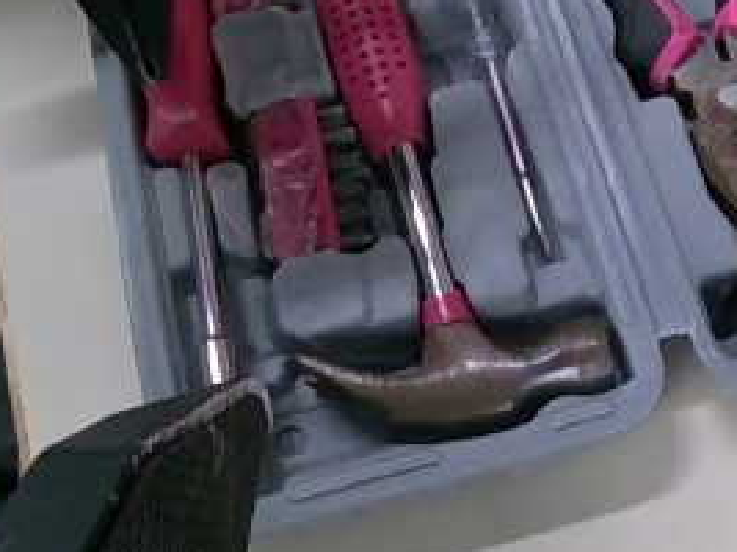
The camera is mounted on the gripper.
Query: Need depth of the screwdriver located at [476, 45] from the camera. (Unit: mm)
Result: About 299 millimeters.
Query: Need depth of point [556, 484] from the camera. (Unit: mm)
Result: About 255 millimeters.
Query: Need depth of point [506, 454] from the camera. (Unit: mm)
Result: About 245 millimeters.
Query: Need depth of point [509, 368] from the camera. (Unit: mm)
Result: About 256 millimeters.
Query: Need depth of point [509, 476] from the camera. (Unit: mm)
Result: About 256 millimeters.
Query: Need depth of point [288, 396] from the camera. (Unit: mm)
Result: About 270 millimeters.
Query: If I'm looking through this camera, how far away is point [208, 31]? (Unit: mm)
Result: About 315 millimeters.
